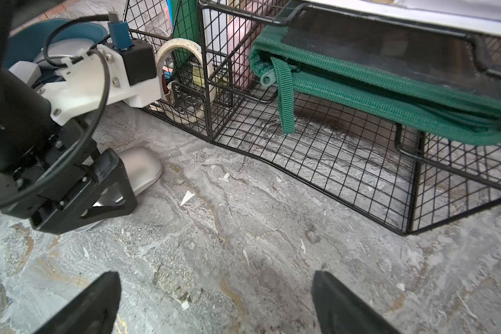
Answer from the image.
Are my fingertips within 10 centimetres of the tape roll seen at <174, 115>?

No.

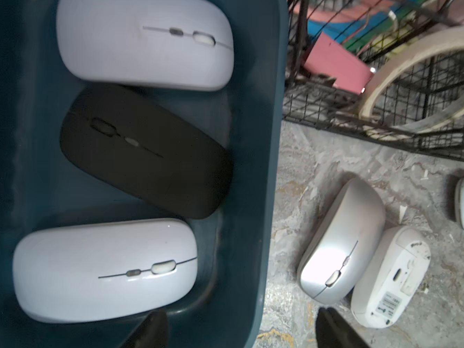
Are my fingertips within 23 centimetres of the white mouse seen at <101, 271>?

Yes.

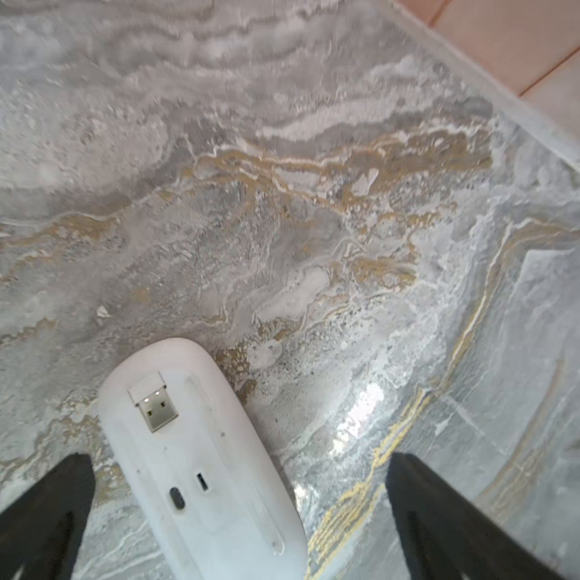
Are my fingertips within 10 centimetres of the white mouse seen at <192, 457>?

Yes.

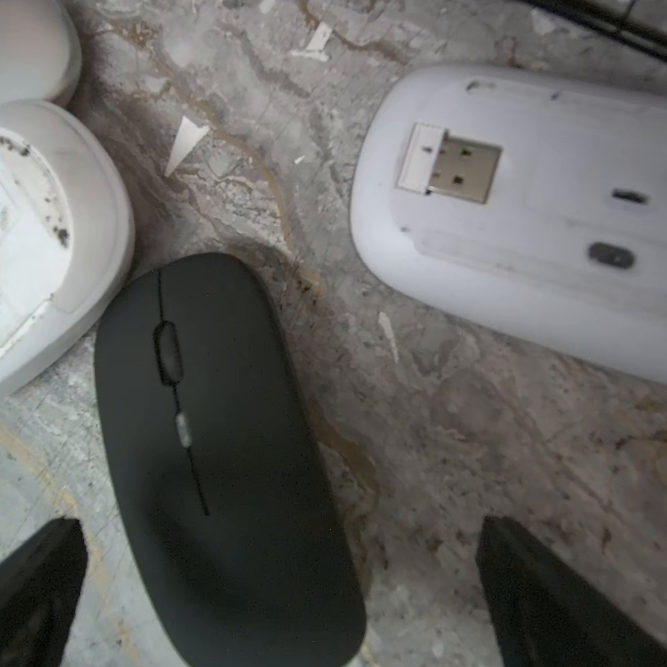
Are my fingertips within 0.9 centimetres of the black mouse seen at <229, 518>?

No.

